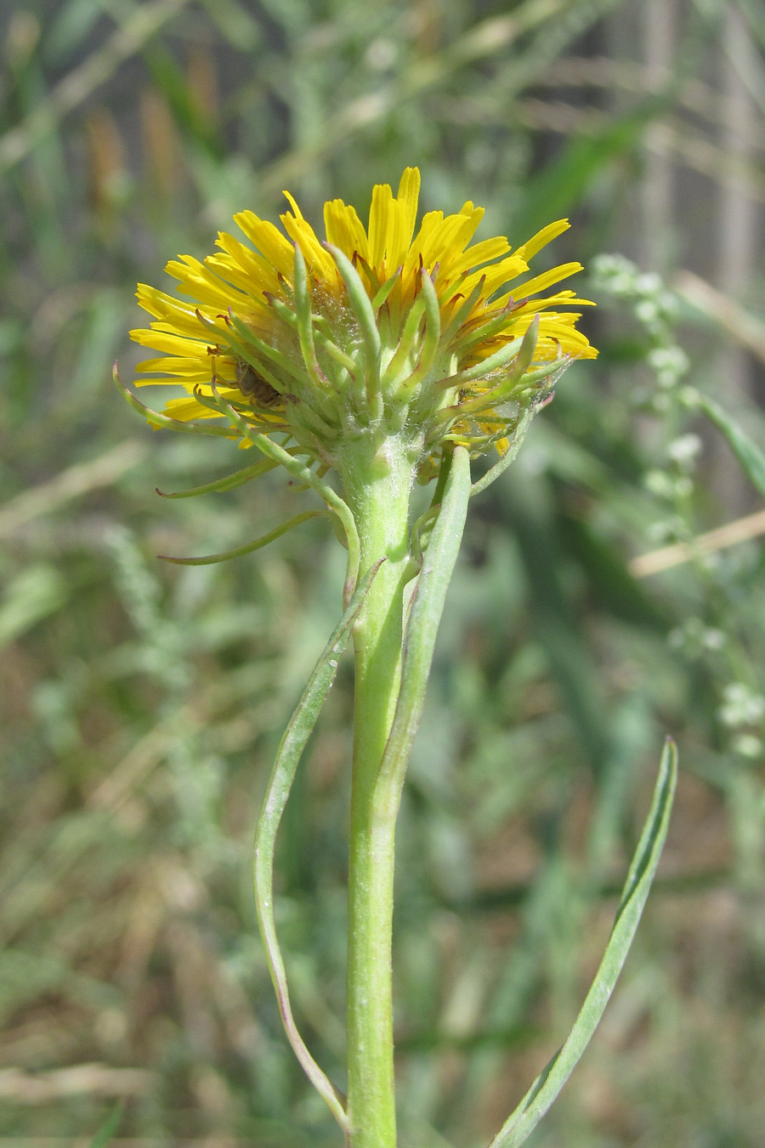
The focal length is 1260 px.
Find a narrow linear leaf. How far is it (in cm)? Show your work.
Position in the image: (272, 824)
Opposite edges: (337, 1118), (377, 563)
Apparent size = √((377 − 337)² + (1118 − 563)²) = 556 px
Physical size ≈ 4.1 cm
Distance = focal length × physical size ÷ apparent size = 1260 × 4.1 ÷ 556 = 9.3 cm
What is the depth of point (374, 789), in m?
0.095
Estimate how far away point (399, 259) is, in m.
0.105
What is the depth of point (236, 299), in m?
0.108
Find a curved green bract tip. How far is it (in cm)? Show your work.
Position in the image: (165, 418)
Opposite edges: (111, 376), (234, 438)
Apparent size = √((234 − 111)² + (438 − 376)²) = 138 px
Physical size ≈ 1.1 cm
Distance = focal length × physical size ÷ apparent size = 1260 × 1.1 ÷ 138 = 10.0 cm
